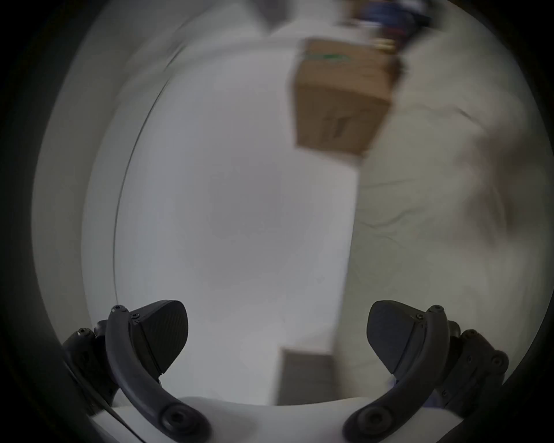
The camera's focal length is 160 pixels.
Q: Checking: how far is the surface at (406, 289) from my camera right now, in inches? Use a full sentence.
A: The surface at (406, 289) has a depth from the camera of 14.7 in.
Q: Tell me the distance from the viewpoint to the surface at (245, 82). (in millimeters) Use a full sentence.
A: Measured from the camera, the surface at (245, 82) is 1325 mm away.
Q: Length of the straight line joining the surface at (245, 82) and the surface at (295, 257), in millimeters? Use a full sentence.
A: A string stretched from the surface at (245, 82) to the surface at (295, 257) would measure 1836 mm.
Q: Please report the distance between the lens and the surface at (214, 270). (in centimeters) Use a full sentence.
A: Measured from the camera, the surface at (214, 270) is 120.9 cm away.
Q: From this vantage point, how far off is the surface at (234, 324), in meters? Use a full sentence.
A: Seen from the camera, the surface at (234, 324) lies at a depth of 1.132 m.
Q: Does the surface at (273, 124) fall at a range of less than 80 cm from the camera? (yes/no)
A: No
